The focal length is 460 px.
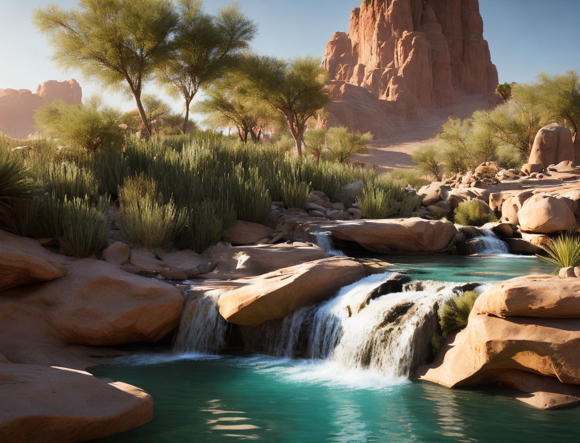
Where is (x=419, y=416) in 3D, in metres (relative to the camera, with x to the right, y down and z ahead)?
(1.20, 1.82, 4.25)

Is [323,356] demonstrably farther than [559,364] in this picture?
Yes

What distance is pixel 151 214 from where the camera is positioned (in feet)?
29.1

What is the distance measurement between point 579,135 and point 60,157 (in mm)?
29840

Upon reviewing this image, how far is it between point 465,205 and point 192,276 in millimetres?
9948

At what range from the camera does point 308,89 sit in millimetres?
30516

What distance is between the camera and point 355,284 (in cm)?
698

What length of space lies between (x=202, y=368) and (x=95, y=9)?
868 inches

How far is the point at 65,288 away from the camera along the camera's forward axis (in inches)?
248

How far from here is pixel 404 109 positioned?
67688 millimetres

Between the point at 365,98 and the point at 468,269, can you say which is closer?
the point at 468,269

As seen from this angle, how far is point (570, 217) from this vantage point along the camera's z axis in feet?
38.0

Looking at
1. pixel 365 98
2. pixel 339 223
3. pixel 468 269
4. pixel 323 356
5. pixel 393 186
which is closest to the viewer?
pixel 323 356

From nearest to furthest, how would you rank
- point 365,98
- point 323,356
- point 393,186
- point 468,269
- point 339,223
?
point 323,356 < point 468,269 < point 339,223 < point 393,186 < point 365,98

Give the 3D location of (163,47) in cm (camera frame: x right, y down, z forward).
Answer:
(-662, -917, 2394)

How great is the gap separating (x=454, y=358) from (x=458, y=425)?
45.8 inches

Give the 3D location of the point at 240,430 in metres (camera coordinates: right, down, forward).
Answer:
(-0.43, 1.84, 4.00)

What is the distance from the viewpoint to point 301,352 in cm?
627

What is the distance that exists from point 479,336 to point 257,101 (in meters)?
28.4

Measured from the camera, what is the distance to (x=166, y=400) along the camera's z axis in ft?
15.4

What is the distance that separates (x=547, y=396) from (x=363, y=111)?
198ft

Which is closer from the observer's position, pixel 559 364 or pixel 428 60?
pixel 559 364

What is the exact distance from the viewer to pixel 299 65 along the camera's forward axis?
31.3 meters
